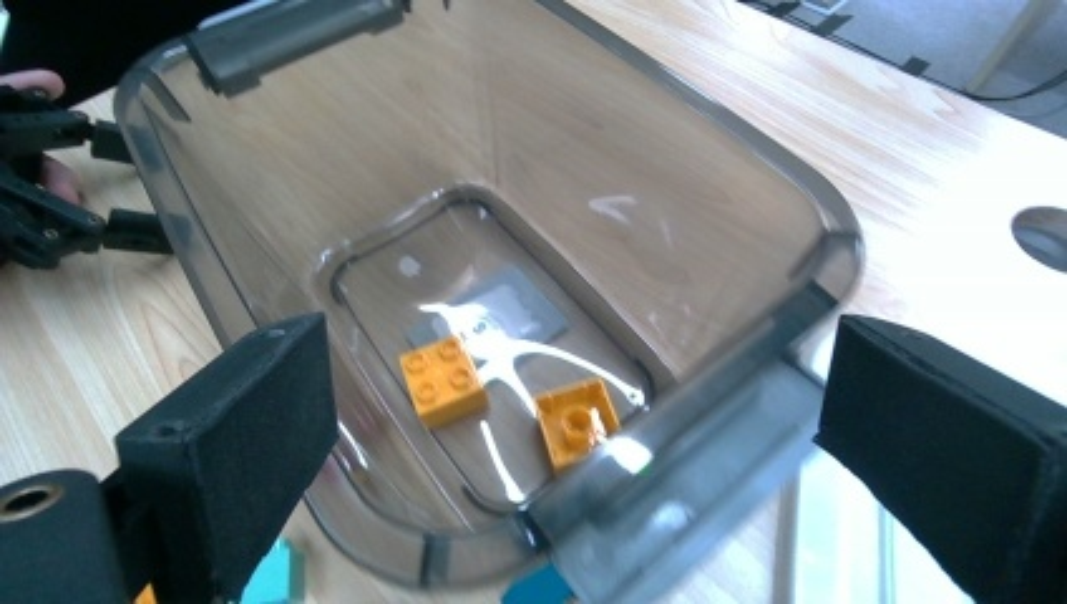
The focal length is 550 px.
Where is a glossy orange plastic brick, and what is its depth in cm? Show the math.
Pixel: (446, 391)
Opposite edges: (428, 346), (457, 416)
Span in pixels = √((457 - 428)² + (416 - 346)²) = 76 px
Real span ≈ 3.5 cm
Depth = focal length · real span / span in pixels = 550 · 3.5 / 76 = 25.3 cm
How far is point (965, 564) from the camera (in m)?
0.068
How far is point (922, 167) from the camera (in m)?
0.335
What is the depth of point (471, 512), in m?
0.237
